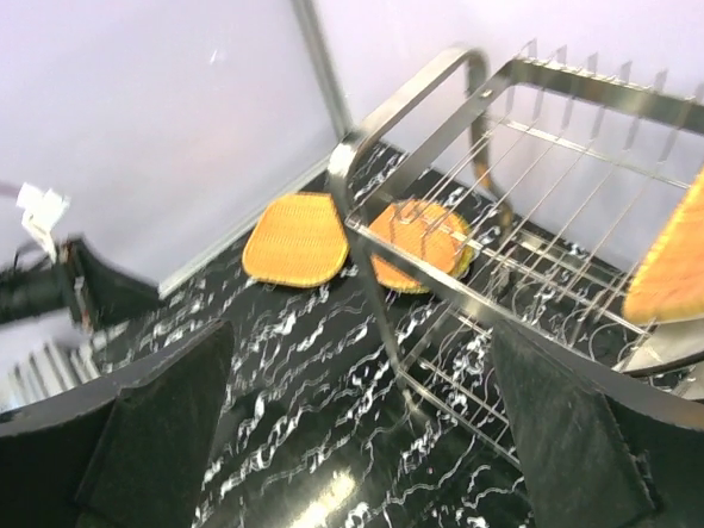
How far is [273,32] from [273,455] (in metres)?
0.710

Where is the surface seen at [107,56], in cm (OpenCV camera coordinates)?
(-36.1, -30.7, 69.7)

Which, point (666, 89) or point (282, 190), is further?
point (282, 190)

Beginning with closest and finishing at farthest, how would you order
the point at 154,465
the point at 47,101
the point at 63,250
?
the point at 154,465 → the point at 63,250 → the point at 47,101

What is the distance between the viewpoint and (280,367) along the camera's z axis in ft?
2.408

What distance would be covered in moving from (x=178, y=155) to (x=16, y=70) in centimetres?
26.2

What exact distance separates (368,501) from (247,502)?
16.8cm

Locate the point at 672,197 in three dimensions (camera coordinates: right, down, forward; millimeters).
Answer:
(381, -79, 538)

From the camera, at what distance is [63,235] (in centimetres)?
79.8

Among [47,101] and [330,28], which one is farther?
[330,28]

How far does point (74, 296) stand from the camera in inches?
19.85

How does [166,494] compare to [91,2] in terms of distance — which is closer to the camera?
[166,494]

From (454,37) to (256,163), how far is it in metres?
0.488

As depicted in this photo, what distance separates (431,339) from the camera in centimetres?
70.1

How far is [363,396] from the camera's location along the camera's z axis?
675mm

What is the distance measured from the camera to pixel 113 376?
9.9 centimetres

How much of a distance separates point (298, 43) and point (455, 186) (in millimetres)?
401

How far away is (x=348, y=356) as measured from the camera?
71.7 cm

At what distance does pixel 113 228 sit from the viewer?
0.848 m

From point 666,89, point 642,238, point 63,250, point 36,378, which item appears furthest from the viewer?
point 36,378

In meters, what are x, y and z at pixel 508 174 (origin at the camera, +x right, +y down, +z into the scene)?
(0.253, -0.145, 0.749)

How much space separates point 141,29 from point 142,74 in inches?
2.59

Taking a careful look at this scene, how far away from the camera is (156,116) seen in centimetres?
79.0
